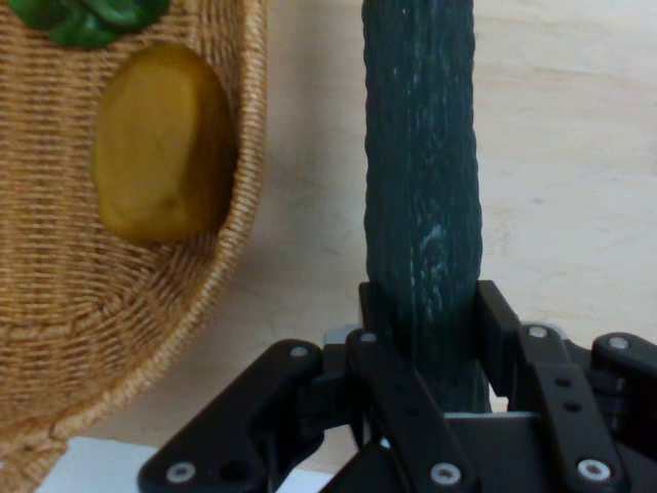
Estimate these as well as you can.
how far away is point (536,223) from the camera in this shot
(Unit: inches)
12.3 in, roughly.
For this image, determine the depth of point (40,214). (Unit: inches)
I'd say 12.7 in.
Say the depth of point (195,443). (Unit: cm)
I'd estimate 11.0 cm.
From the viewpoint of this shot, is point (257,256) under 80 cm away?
Yes.
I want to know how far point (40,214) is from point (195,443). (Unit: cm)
25.2 cm or so.
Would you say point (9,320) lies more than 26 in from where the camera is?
No.
